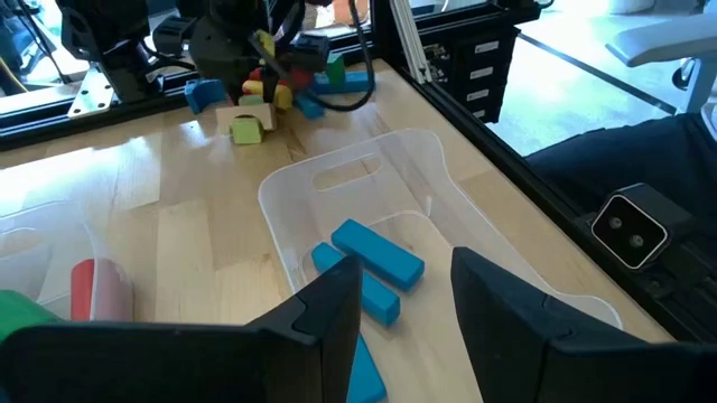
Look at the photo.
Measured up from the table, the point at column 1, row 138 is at 1.6 cm.
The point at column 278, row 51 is 9.2 cm above the table.
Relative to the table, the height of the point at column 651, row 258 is 3.2 cm.
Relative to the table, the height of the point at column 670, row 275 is 2.3 cm.
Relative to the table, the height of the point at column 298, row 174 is 7.6 cm.
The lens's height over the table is 24.6 cm.
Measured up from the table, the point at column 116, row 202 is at 0.0 cm.
